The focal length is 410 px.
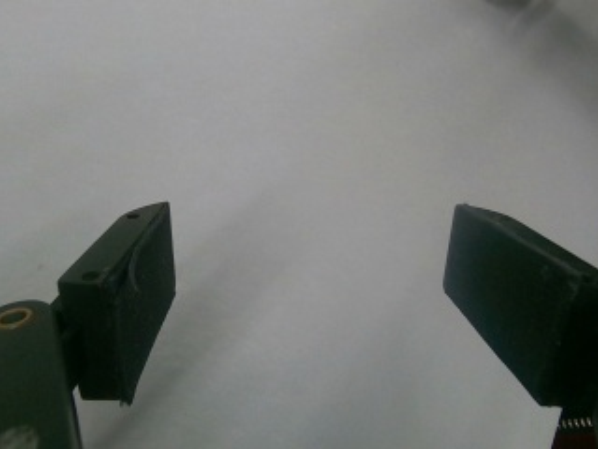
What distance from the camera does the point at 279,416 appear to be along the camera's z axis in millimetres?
136

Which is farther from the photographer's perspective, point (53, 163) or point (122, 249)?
point (53, 163)

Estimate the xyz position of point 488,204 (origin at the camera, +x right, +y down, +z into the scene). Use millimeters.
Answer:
(100, -10, 222)

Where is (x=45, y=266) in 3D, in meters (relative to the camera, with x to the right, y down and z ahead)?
(-0.083, 0.014, 0.127)

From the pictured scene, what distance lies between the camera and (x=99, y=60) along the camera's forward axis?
169 mm

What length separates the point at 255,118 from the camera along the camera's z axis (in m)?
0.187

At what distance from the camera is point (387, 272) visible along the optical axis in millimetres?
178

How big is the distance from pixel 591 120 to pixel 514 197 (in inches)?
4.86

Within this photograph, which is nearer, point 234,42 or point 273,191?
point 273,191

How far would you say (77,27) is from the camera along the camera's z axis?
0.173m

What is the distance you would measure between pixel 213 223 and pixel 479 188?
148 millimetres

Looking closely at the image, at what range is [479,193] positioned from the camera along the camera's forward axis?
22.3 centimetres

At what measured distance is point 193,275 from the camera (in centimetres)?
14.5

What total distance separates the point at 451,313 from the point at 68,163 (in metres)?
0.168

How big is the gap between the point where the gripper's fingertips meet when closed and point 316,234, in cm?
6.1

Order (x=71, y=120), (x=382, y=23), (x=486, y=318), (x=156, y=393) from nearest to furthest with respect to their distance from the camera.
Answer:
(x=486, y=318)
(x=156, y=393)
(x=71, y=120)
(x=382, y=23)

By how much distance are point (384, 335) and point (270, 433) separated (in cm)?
5.9

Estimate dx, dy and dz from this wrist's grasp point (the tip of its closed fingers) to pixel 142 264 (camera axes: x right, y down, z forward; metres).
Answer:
(-0.032, 0.006, -0.034)

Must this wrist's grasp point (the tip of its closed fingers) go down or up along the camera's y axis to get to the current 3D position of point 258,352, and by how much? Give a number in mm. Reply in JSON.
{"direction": "down", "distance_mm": 43}

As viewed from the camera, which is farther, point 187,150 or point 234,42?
point 234,42

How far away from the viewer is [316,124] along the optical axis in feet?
0.657

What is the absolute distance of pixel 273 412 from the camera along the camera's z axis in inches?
5.34

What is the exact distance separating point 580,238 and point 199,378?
0.729ft

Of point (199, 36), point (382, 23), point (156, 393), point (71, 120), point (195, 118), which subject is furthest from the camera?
point (382, 23)

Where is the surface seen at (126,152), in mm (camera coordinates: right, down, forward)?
(-69, -28, 156)

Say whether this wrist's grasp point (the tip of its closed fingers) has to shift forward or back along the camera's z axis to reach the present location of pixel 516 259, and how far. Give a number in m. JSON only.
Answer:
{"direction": "back", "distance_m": 0.027}
